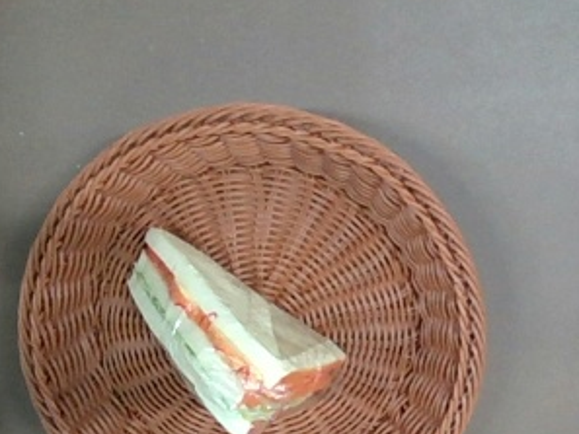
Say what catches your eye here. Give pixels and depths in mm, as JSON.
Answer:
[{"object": "basket", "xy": [114, 401], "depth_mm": 515}, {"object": "wrapped sandwich", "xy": [231, 333], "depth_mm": 419}]

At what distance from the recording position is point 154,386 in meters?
0.515

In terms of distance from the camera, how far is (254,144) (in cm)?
47.0

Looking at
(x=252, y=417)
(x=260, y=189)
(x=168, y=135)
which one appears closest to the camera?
(x=252, y=417)

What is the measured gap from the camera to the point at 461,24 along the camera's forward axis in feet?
1.610

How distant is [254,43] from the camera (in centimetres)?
49.8

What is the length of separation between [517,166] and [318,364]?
18.6 cm

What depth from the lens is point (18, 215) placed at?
0.518m

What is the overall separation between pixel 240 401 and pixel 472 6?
11.20 inches

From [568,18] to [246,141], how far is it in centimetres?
21.7

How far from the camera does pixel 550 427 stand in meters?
0.519

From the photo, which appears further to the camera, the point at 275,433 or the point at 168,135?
the point at 275,433

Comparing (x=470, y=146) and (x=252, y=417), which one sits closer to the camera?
(x=252, y=417)

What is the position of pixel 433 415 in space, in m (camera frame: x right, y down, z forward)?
(0.094, 0.129, 0.479)

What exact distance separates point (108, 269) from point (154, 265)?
47 millimetres

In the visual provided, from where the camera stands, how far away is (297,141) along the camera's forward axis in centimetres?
45.2

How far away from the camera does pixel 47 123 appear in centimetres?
50.9

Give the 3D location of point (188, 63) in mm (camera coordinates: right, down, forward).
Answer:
(-64, -97, 501)
